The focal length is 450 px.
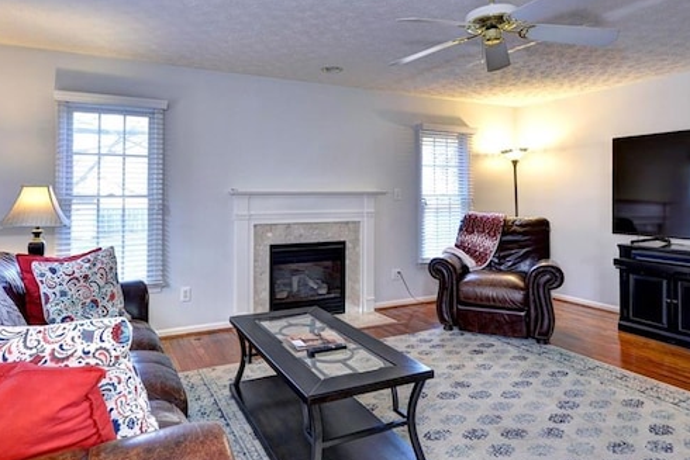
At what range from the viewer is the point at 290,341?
7.77 ft

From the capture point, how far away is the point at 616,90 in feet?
16.1

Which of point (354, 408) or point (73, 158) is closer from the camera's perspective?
point (354, 408)

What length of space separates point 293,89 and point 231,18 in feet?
5.27

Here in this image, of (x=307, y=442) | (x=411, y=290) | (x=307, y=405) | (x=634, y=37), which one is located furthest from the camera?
(x=411, y=290)

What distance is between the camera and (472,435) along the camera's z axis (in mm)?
2374

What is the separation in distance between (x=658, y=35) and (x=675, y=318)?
2.23m

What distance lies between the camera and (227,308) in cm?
425

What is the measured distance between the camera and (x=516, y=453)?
2.22m

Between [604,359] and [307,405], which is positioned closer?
[307,405]

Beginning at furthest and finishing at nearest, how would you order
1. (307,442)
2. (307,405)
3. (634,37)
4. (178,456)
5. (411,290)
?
(411,290) → (634,37) → (307,442) → (307,405) → (178,456)

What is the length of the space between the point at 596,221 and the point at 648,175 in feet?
2.92

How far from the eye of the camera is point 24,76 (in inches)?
133

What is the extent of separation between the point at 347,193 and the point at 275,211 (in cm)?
80

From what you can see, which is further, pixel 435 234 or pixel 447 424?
pixel 435 234

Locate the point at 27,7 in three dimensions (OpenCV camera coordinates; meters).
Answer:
(-1.98, -1.38, 2.67)

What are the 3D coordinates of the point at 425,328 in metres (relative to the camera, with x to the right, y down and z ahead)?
(0.75, 0.93, 4.30)

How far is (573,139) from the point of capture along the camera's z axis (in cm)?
533

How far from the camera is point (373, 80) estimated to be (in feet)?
14.8

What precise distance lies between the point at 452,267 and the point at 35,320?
3219 millimetres

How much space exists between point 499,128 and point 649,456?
4.36m

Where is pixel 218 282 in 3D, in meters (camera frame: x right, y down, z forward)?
(-1.20, 0.49, 4.20)

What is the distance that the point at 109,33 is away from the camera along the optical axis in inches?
123
